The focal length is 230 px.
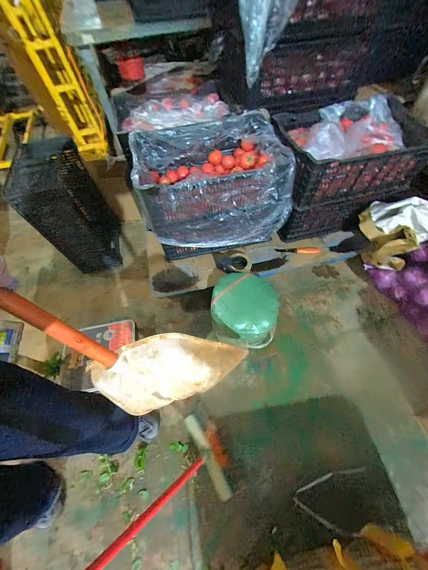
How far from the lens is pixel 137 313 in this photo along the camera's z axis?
49.95 inches

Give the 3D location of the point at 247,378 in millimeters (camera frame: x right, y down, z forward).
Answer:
(157, 443, 1069)

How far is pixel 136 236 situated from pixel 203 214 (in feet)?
2.533

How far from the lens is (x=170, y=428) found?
3.179ft

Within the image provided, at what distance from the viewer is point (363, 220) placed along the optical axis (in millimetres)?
1085

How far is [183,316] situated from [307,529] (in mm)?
964

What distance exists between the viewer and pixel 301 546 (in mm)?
773

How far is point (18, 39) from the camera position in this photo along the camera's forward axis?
1.083m

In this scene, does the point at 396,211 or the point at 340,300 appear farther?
the point at 340,300

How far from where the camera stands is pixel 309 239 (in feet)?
4.047

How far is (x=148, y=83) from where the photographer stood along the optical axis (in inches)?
69.90

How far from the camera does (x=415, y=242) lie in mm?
974

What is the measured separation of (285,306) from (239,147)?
830 millimetres

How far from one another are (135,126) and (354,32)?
1.010 meters

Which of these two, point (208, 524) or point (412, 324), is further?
point (412, 324)

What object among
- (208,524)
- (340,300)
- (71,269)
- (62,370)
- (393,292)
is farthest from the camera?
(71,269)

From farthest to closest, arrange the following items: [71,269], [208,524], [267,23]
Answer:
[71,269] > [208,524] > [267,23]

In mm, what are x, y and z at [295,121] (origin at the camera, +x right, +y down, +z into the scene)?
(406, -814, 1120)

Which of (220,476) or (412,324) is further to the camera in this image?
(412,324)

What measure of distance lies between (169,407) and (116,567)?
1.679 ft

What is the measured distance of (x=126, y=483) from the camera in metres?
0.880

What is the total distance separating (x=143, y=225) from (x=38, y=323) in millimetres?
1224

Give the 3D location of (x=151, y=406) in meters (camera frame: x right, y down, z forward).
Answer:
(-0.179, 0.349, 0.648)
